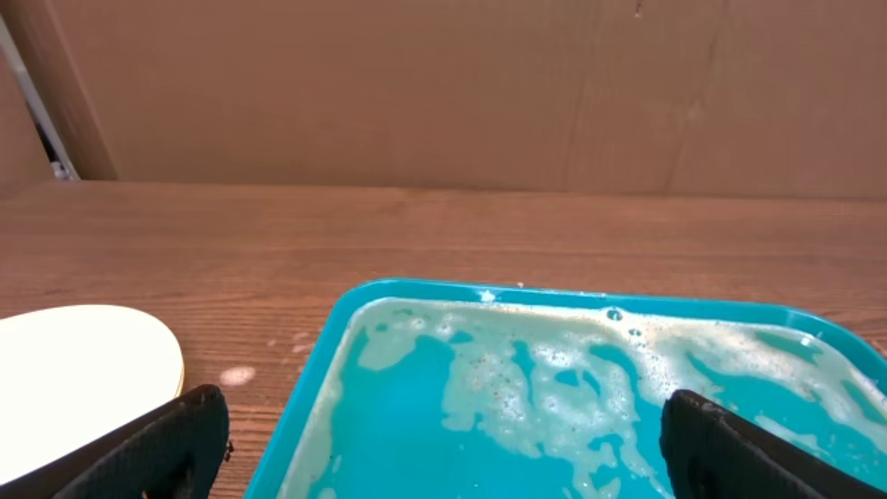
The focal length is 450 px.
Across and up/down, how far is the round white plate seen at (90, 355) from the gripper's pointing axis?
25.5 centimeters left and 13.6 centimeters down
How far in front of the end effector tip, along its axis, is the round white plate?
18.3 centimeters
